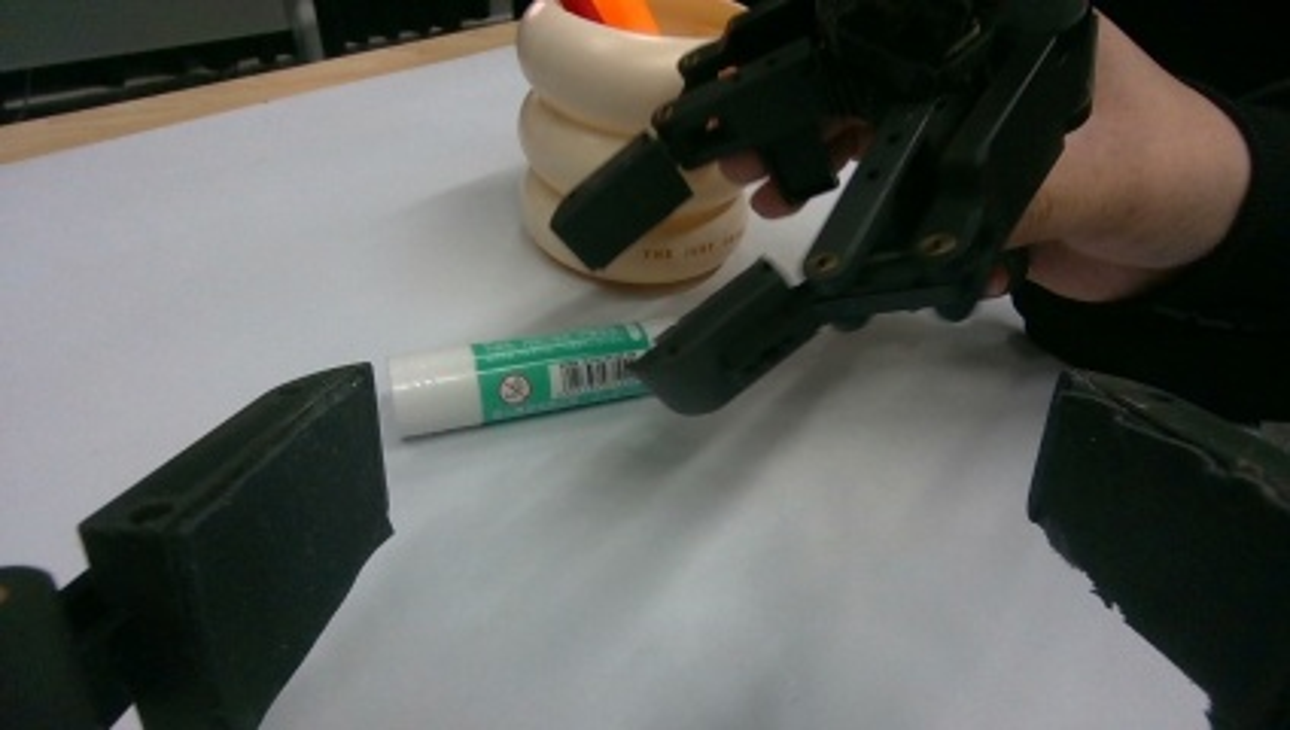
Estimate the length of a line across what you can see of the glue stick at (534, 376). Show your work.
Physical span ≈ 2.4 cm
Endpoints: (528, 338), (540, 413)
Apparent span = √((540 − 528)² + (413 − 338)²) = 76 px
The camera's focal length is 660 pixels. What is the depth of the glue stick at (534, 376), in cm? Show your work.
Depth = focal length × physical span / apparent span = 660 × 2.4 / 76 = 20.8 cm
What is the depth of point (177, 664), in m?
0.06
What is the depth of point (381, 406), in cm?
21.7
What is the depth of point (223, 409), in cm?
20.9
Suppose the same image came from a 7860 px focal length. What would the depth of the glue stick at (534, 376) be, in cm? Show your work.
Depth = focal length × physical span / apparent span = 7860 × 2.4 / 76 = 248.2 cm
